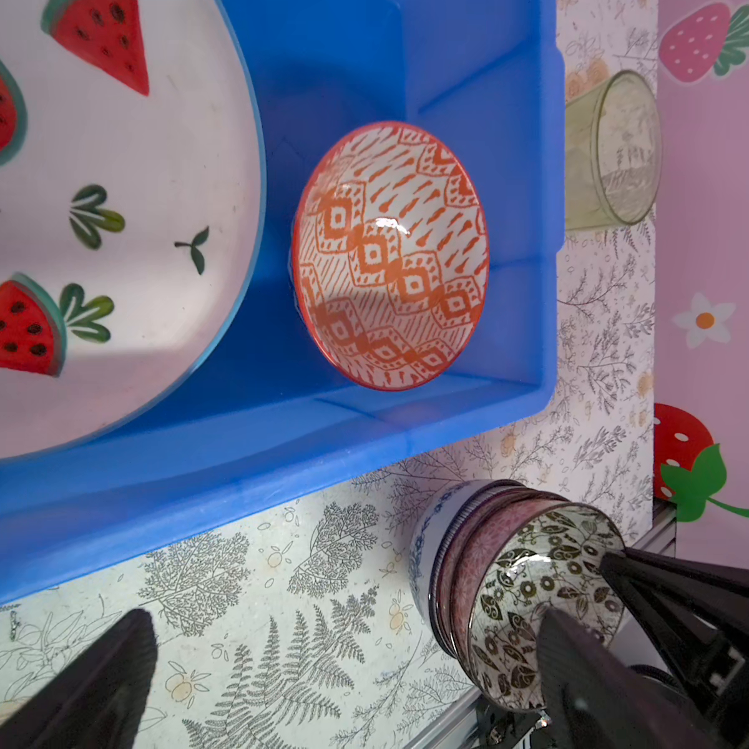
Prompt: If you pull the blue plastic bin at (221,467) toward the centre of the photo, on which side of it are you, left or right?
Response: Right.

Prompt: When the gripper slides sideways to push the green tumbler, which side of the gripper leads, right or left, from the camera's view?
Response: Right.

